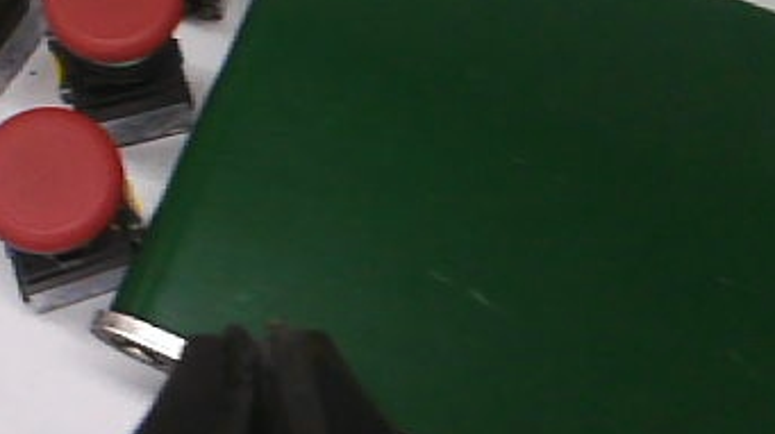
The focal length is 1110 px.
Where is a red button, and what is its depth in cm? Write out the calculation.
Location: (48, 178)
Edges: (16, 117), (80, 245)
Apparent span = sqrt((80 - 16)^2 + (245 - 117)^2) = 143 px
True span ≈ 3.7 cm
Depth = focal length * true span / apparent span = 1110 * 3.7 / 143 = 28.7 cm
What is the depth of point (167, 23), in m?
0.295
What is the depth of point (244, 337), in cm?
12.3
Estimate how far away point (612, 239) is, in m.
0.285
